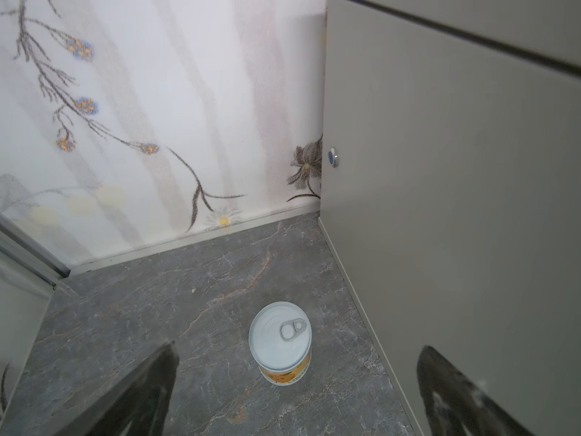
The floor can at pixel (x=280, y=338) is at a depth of 290 mm.
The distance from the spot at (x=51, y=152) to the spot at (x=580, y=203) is 516 mm.
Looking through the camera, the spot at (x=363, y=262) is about 312 mm away.
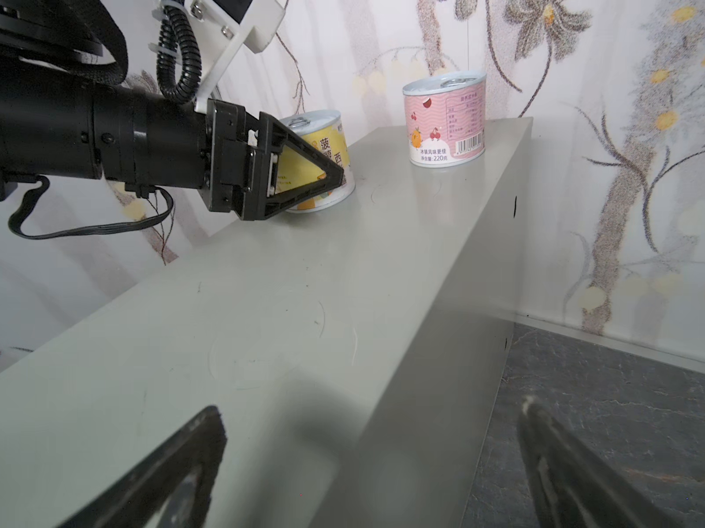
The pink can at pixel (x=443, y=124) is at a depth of 251 mm.
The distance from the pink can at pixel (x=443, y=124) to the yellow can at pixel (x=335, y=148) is 96 mm.
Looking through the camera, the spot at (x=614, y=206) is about 400 mm away.
